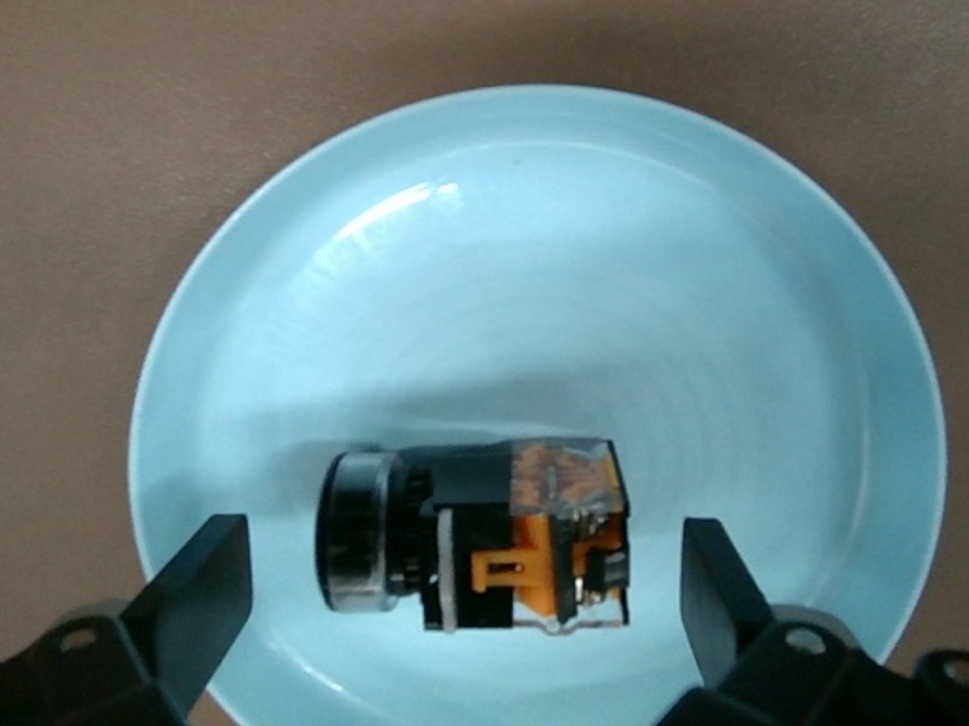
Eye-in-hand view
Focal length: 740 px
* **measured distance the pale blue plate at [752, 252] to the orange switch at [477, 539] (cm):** 8.8
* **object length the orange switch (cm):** 6.5
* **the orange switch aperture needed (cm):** 4.0
